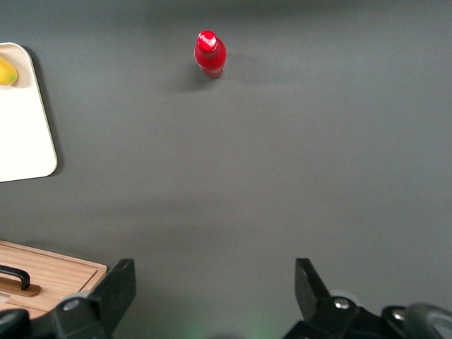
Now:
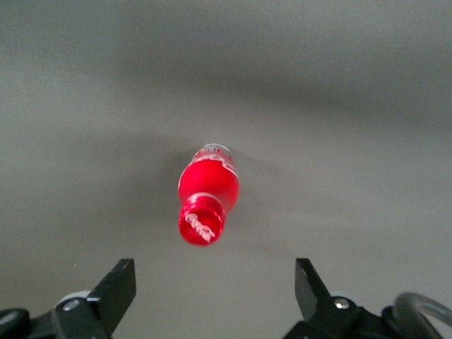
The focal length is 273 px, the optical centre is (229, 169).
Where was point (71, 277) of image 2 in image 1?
[140, 159]
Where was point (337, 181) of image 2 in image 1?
[288, 56]
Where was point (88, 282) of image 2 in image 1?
[150, 159]
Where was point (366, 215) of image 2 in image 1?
[312, 75]
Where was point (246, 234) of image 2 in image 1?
[240, 104]
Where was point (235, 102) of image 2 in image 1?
[214, 21]
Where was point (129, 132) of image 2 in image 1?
[157, 55]
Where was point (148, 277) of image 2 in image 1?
[186, 148]
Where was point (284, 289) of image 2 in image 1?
[274, 138]
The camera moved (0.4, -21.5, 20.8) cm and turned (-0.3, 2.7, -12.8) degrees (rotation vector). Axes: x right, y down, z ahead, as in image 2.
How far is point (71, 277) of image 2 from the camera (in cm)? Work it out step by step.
Match in image 1: (140, 159)
Lens distortion: small
With the camera's turn undone = (140, 159) rotated by (0.3, -2.7, 12.8) degrees = (130, 136)
Parallax in y = 136 - 277 = -141 px
Pixels from centre = 136 - 169 = -33 px
Depth = (focal length · move down - pixels from centre · move ahead) / parallax = (273 · (-21.5) - (-33) · 20.8) / (-141) = (-5869.5 - (-686.4)) / (-141) = -5183.1 / (-141) = 36.8 cm
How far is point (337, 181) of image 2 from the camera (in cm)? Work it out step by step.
Match in image 1: (288, 56)
Lens distortion: small
With the camera's turn undone = (288, 56) rotated by (0.3, -2.7, 12.8) degrees = (298, 70)
Parallax in y = 70 - 181 = -111 px
Pixels from centre = 70 - 169 = -99 px
Depth = (focal length · move down - pixels from centre · move ahead) / parallax = (273 · (-21.5) - (-99) · 20.8) / (-111) = (-5869.5 - (-2059.2)) / (-111) = -3810.3 / (-111) = 34.3 cm
